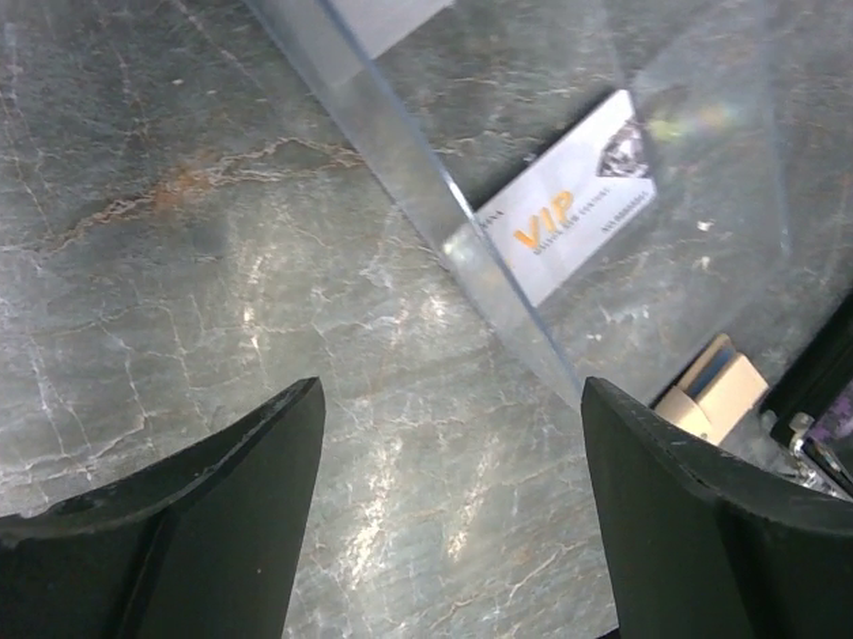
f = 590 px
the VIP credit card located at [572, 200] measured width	75mm.
